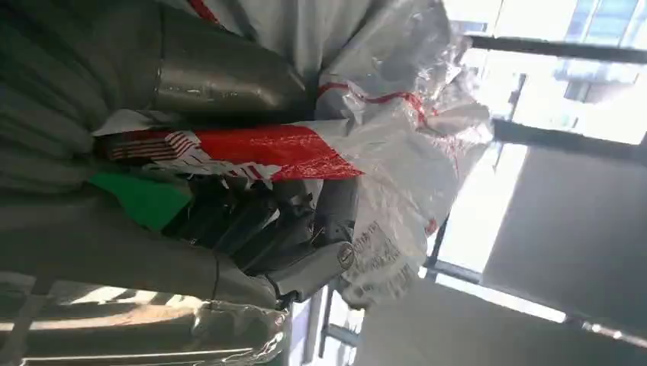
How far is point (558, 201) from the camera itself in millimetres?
1824

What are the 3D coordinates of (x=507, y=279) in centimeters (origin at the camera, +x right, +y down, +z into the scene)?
(113.3, 58.1, 202.0)

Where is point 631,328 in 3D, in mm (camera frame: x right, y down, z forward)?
(1700, 791, 1814)

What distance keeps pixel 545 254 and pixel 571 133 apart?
696mm

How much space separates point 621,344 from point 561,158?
1.124 meters

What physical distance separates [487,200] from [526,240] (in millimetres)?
313

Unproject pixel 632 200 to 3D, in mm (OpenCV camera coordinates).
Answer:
(1591, 80, 1688)

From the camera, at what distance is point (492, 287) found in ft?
6.773

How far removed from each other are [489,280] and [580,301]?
479 millimetres

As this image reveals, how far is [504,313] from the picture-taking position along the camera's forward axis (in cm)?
205.5

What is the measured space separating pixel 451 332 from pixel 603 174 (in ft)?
4.298

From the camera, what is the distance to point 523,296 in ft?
6.575

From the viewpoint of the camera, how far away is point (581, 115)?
5.677ft

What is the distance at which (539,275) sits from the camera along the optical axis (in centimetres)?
194.3

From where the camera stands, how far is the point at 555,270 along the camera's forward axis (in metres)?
1.901

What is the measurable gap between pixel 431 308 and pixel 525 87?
1484 millimetres

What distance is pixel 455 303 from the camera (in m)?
2.149

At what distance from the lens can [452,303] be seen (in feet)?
7.062
